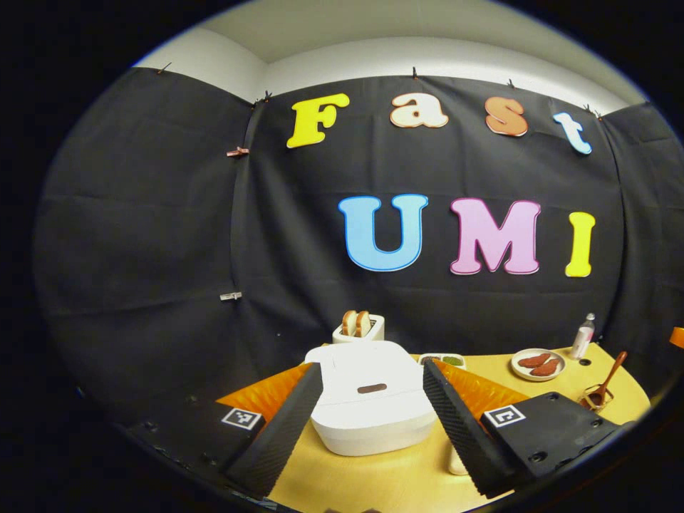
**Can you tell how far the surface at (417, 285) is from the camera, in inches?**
30.6 inches.

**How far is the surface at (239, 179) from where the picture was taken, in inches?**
38.0 inches.

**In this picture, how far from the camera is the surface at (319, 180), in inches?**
35.0 inches.

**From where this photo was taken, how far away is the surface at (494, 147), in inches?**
24.6 inches.

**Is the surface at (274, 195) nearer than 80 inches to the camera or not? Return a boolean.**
True

